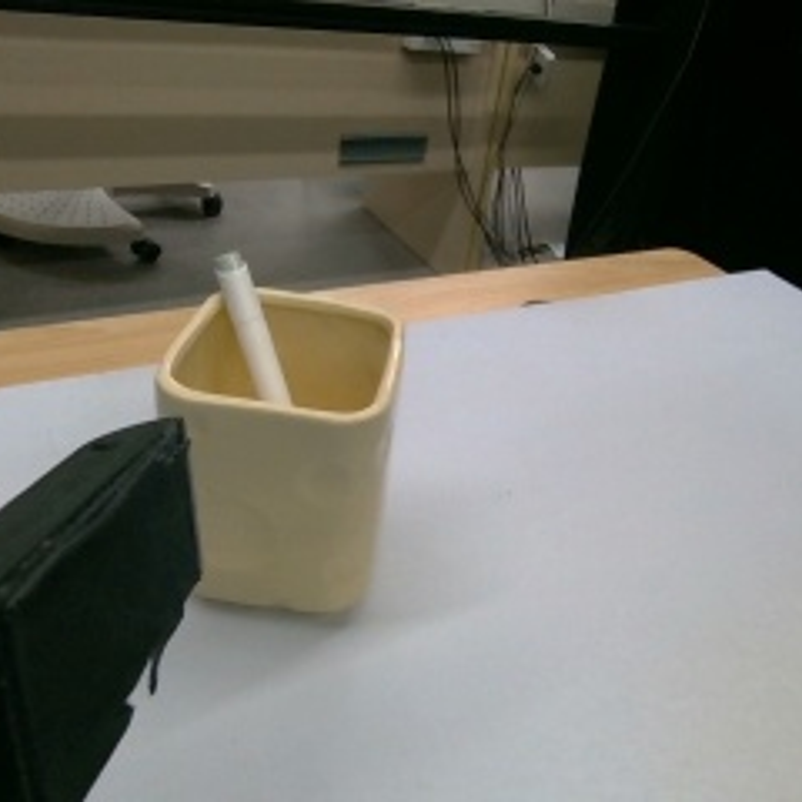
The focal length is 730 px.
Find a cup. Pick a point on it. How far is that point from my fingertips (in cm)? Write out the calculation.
Where the fingertips would meet: pixel (510, 449), depth ≈ 11.4 cm
Cup: pixel (285, 449), depth ≈ 24.6 cm
Forward = object depth − fingertip depth = 24.6 − 11.4 = 13.2 cm
Right of the fingertips ≈ -6.5 cm
Down from the fingertips ≈ 0.9 cm
Distance = √(forward² + right² + down²) = √(13.2² + (-6.5)² + 0.9²) = 14.7 cm
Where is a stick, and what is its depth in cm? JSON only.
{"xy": [248, 329], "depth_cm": 27.9}
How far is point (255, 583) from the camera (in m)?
0.290
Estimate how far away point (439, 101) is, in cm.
157.9
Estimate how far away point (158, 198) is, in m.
2.061
